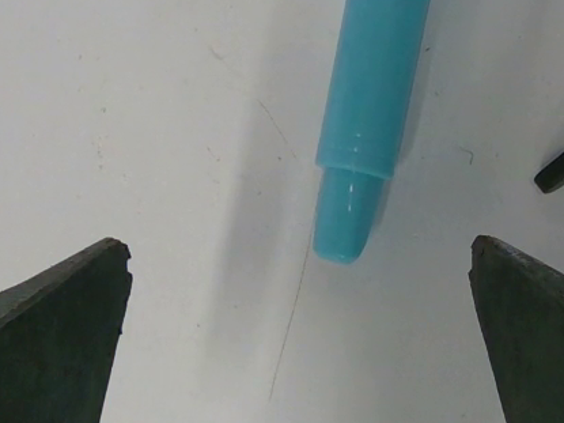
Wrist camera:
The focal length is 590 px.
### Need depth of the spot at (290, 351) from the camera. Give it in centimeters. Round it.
25 cm

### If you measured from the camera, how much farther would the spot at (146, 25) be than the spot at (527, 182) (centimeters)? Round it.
9 cm

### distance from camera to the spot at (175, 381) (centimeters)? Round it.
28 cm

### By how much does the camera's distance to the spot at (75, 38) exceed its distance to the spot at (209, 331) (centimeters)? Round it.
6 cm

